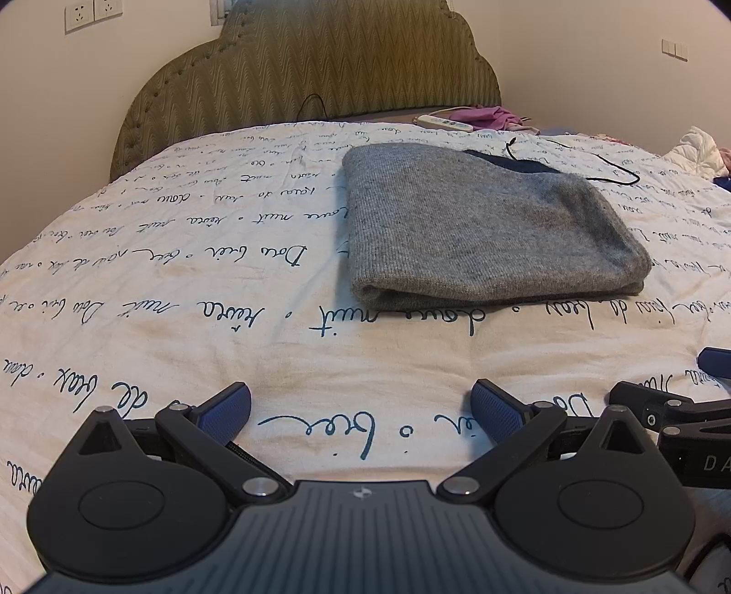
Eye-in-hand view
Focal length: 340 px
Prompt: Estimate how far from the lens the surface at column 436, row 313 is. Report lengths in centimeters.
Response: 18.6

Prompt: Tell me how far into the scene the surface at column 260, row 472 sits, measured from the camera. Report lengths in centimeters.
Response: 6.6

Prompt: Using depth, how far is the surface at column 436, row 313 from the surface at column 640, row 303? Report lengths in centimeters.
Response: 15.7

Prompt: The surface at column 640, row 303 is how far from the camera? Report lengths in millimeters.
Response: 184

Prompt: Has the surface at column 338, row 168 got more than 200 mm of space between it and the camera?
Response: Yep.

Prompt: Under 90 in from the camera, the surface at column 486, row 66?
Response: Yep.

